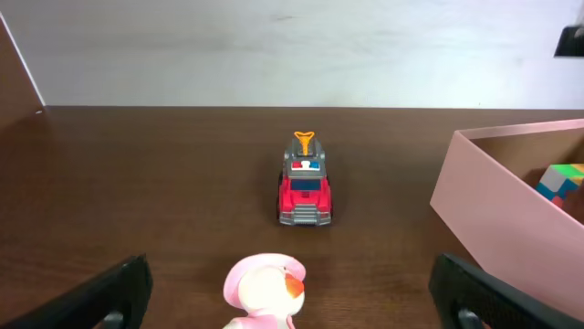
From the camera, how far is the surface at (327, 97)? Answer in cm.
around 61.7 centimeters
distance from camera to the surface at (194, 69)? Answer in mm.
around 595 millimeters
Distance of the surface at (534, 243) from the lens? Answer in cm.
around 22.4 centimeters
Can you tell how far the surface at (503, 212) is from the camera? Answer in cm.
around 25.3 centimeters
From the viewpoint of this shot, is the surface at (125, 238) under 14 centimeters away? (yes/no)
no
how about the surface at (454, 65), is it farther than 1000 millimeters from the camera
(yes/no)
no
